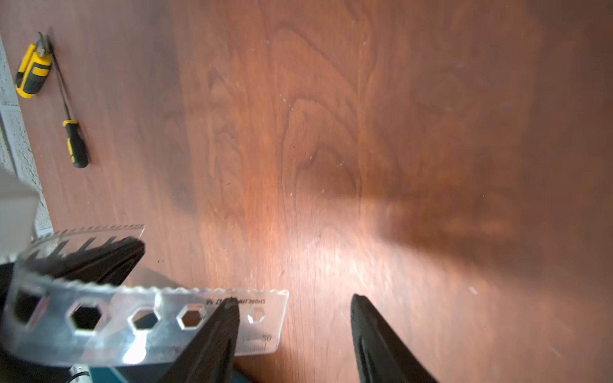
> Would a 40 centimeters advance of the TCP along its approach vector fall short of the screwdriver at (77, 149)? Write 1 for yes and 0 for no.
0
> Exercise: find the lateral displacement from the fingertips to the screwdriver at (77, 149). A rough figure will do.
29 centimeters to the left, approximately.
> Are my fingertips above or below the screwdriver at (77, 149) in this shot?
In the shot, the fingertips are below the screwdriver at (77, 149).
